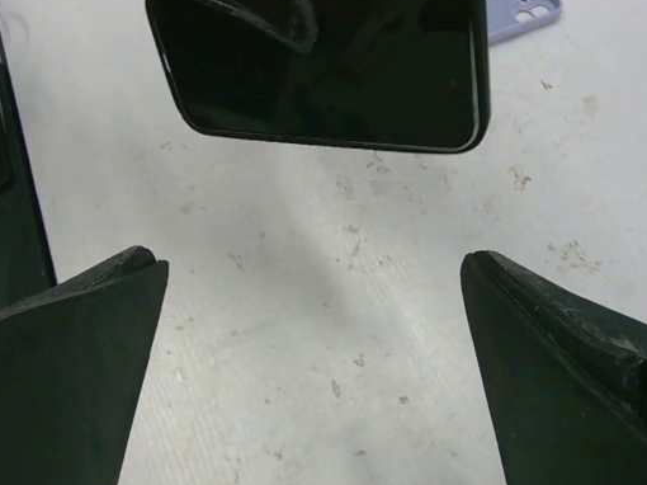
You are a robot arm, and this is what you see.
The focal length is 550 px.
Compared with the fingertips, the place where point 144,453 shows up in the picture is lower.
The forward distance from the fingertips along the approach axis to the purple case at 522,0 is 373 mm.
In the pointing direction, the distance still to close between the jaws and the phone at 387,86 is 85 mm.
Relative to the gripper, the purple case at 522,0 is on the right.
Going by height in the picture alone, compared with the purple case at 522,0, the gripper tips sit lower.
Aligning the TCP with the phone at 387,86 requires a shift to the right.
